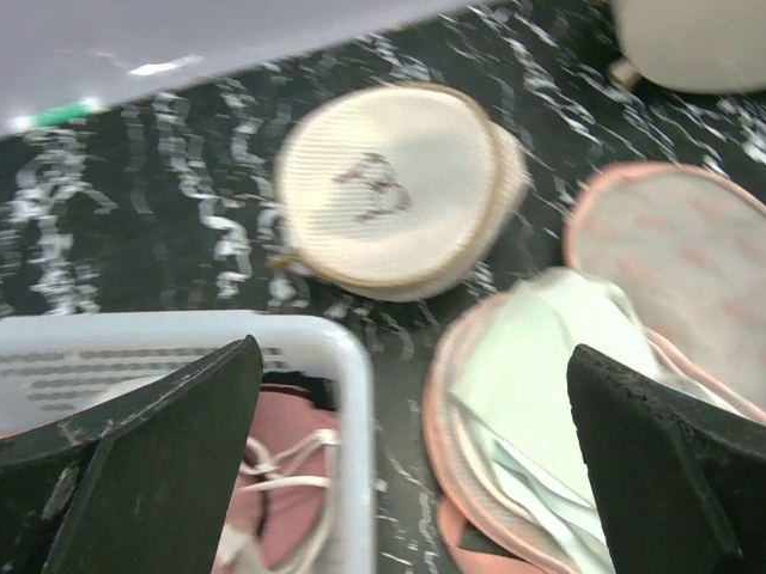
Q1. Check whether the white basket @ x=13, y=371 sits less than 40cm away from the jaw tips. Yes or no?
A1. Yes.

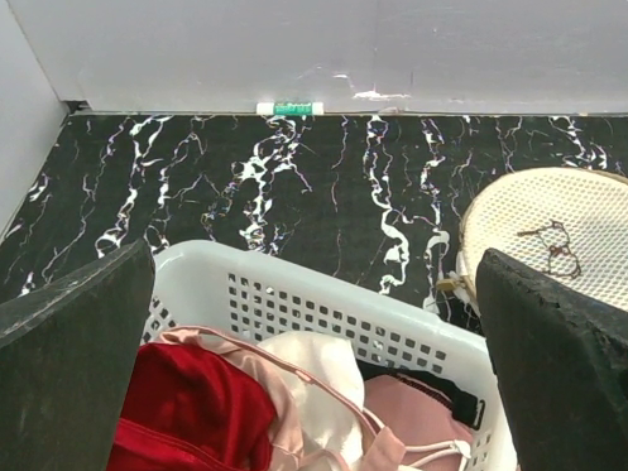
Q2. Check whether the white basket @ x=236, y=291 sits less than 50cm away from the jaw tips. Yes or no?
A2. Yes.

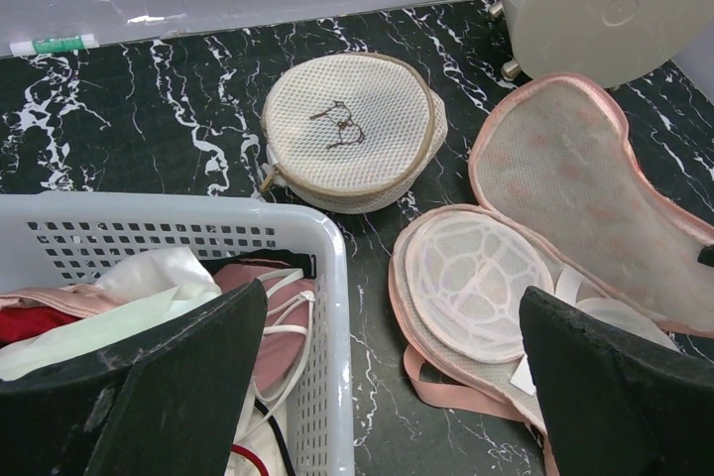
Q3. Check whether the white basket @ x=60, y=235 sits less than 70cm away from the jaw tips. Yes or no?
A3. Yes.

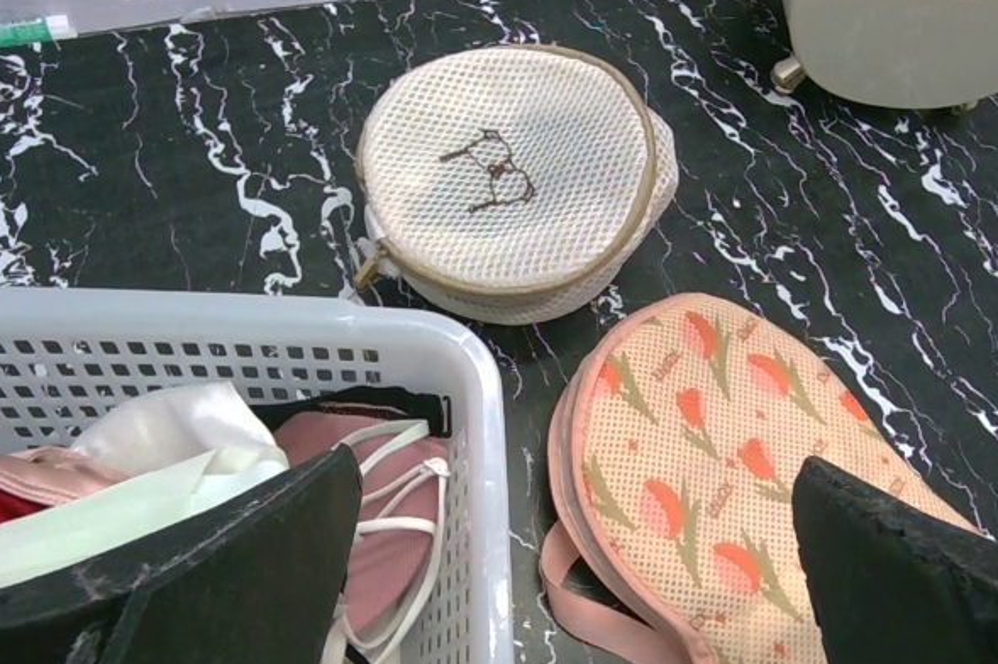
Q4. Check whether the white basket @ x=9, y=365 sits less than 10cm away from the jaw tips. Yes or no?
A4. No.

